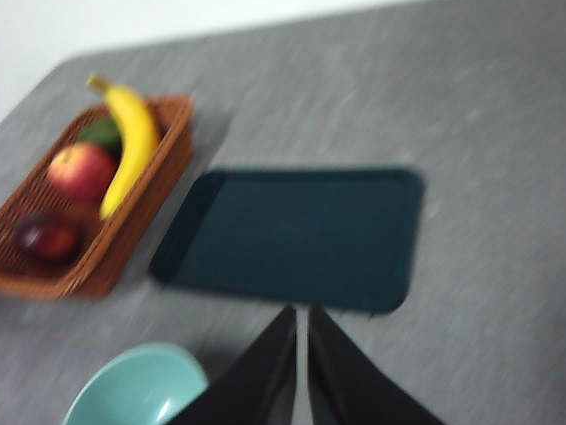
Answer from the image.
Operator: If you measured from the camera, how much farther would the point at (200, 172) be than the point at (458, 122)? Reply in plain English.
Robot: The depth of the point at (200, 172) exceeds that of the point at (458, 122) by 9.7 centimeters.
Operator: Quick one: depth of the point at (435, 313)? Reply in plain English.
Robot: Measured from the camera, the point at (435, 313) is 34.8 centimeters away.
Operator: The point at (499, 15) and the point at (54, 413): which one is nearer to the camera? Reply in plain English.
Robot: Between the point at (499, 15) and the point at (54, 413), the one that comes first in depth is the point at (54, 413).
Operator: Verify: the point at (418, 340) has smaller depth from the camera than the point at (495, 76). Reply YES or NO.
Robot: YES
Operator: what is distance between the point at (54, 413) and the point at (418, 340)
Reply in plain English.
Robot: Measured point to point, the point at (54, 413) and the point at (418, 340) are 32.5 centimeters apart.
